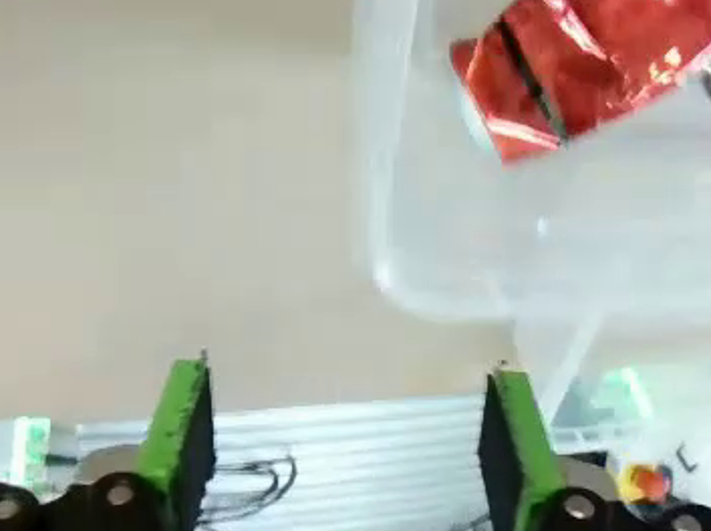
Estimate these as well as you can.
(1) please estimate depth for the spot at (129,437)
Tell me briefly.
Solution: Looks like 0.747 metres.
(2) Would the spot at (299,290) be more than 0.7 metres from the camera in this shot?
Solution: no
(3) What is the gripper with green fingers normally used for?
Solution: Grasping and picking up objects
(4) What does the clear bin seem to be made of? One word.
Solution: Plastic
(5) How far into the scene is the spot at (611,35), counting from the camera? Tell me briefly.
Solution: That's 0.247 metres.
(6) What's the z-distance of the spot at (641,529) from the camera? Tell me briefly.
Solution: It's 0.109 metres away.
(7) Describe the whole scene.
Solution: Two green and black gripper fingers reach in from the bottom of the view, spread apart over a beige surface. At the upper right is a translucent bin with a shiny, crumpled red item that has a dark stripe. Along the bottom are a ridged silvery strip, some thin dark cables, and a yellow and red-orange object at the right.
